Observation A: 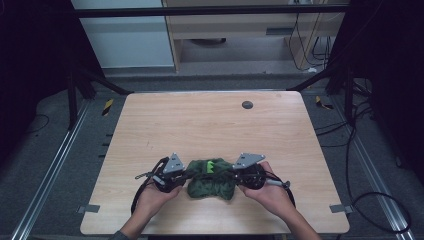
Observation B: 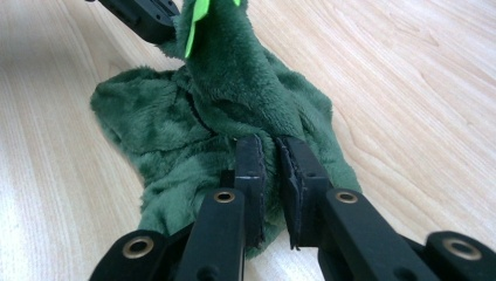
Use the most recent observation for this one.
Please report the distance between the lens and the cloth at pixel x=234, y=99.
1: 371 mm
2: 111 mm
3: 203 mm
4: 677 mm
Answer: 2
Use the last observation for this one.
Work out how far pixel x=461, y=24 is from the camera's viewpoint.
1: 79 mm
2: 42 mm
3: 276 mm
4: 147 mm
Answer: 3
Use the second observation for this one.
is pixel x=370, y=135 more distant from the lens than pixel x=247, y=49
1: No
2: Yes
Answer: 2
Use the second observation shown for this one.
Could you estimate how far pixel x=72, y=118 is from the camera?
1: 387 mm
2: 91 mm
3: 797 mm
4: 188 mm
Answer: 4
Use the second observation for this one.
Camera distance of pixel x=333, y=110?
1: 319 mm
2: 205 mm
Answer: 2
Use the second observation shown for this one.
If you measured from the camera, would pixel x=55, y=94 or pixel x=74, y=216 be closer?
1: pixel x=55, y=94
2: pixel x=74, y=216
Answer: 2
